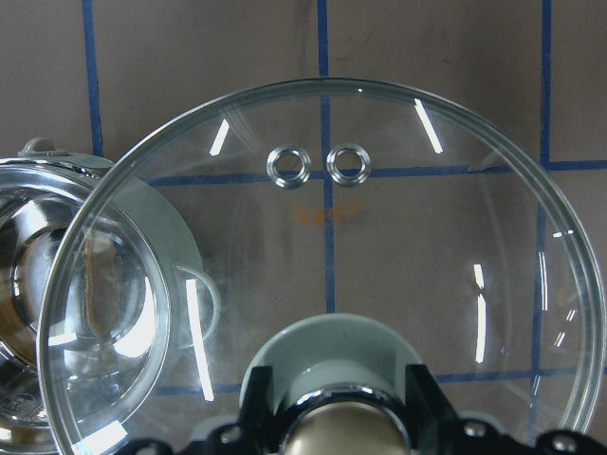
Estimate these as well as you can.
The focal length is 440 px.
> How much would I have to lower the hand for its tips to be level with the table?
The fingertips are 32.4 cm off the table.
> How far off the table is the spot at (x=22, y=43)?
The spot at (x=22, y=43) is 0.0 cm above the table.
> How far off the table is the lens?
The camera is 47.5 cm above the table.
